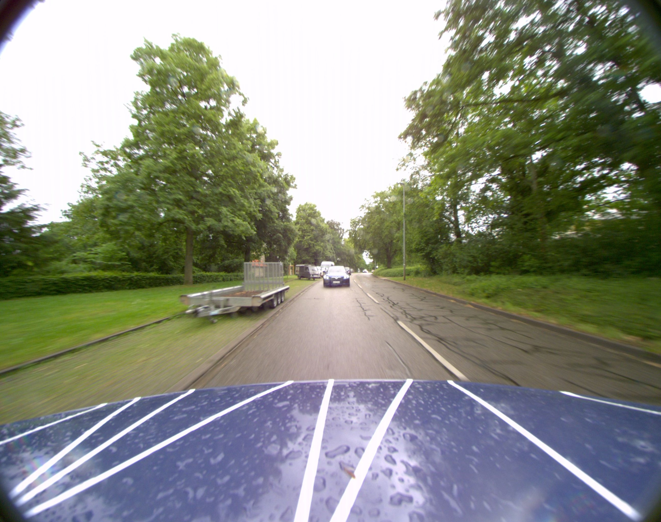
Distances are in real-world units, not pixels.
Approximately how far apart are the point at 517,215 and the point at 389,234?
18010mm

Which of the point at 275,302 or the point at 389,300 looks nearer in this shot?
the point at 275,302

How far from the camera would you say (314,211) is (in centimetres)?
4937

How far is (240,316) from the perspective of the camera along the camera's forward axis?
718 cm

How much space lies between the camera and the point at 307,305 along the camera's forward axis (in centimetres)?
964

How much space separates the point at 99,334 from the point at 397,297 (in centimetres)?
1062

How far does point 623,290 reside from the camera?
625 cm

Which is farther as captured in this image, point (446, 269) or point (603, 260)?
point (446, 269)

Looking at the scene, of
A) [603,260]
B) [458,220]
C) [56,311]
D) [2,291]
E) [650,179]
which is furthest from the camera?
[458,220]

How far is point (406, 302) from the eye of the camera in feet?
32.9

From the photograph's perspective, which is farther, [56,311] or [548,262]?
[548,262]

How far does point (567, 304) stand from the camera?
6210mm

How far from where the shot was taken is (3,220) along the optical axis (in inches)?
434

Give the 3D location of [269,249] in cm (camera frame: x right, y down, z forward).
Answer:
(-674, -156, 2522)

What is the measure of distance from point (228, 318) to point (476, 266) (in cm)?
1327

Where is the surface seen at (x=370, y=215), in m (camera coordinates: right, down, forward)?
(6.03, -7.54, 36.52)

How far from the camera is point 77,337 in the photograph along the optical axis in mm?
4789

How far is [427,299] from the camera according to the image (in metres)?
11.2

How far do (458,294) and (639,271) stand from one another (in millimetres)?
5336

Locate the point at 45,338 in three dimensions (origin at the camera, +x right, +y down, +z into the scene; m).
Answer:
(-5.71, 1.49, 4.63)

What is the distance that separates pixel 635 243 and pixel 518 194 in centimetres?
1032

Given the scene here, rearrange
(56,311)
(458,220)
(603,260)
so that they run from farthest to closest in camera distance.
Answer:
1. (458,220)
2. (603,260)
3. (56,311)

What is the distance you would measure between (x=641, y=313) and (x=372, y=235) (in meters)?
28.4
